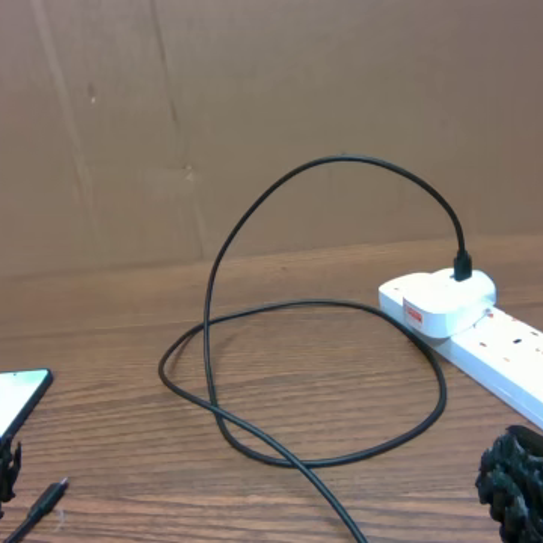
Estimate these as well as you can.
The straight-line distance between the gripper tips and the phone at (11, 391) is 0.411 m.
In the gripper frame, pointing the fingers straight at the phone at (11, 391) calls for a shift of 0.223 m left and 0.208 m down.
